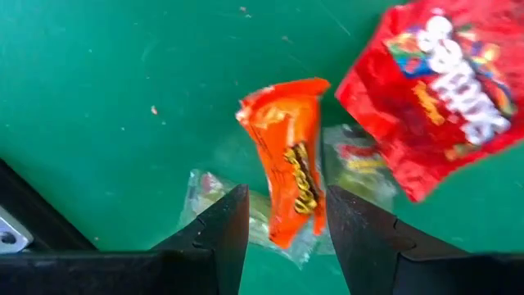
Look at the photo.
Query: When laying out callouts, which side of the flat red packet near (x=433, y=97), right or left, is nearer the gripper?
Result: left
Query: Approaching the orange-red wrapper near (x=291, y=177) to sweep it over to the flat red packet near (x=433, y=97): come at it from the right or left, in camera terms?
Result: left
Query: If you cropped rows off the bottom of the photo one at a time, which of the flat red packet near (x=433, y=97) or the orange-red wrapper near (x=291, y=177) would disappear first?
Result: the orange-red wrapper
